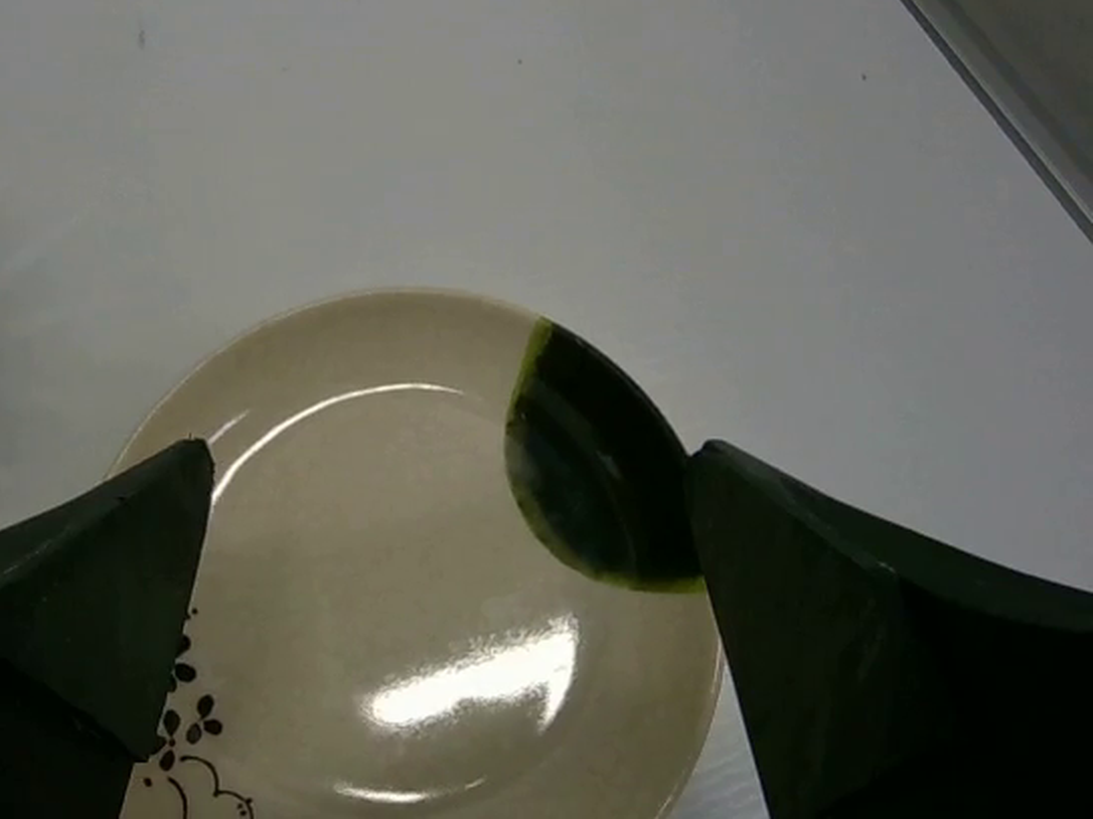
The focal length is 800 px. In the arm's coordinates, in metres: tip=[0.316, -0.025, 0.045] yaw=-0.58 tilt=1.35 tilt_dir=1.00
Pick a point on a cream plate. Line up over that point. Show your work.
Cream plate: pixel (389, 618)
Spot straight below the gripper: (463, 539)
Offset right in the image ≈ -0.018 m
Offset up in the image ≈ -0.019 m
Image right, in the arm's axes = (cos(yaw), sin(yaw)) = (cos(-0.58), sin(-0.58)) = (0.836, -0.548)
Image up, in the arm's axes = (-sin(yaw), cos(yaw)) = (0.548, 0.836)
Move = offset right * image right + offset up * image up = -0.018 * (0.836, -0.548) + (-0.019) * (0.548, 0.836) = (-0.025, -0.006) m
Target = tip + move = (0.316, -0.025) + (-0.025, -0.006) = (0.291, -0.031) m
Distance to move = sqrt((-0.025)^2 + (-0.006)^2) = 0.026 m
Lined up before moving (within 0.02 m)? 0.026 >= 0.02, so no
